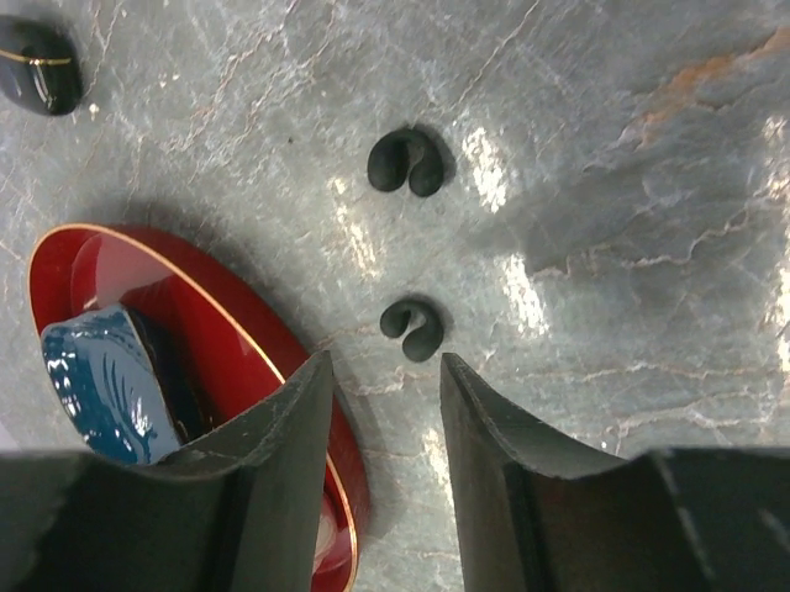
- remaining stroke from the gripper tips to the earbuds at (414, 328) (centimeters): 4.1
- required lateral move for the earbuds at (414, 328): right
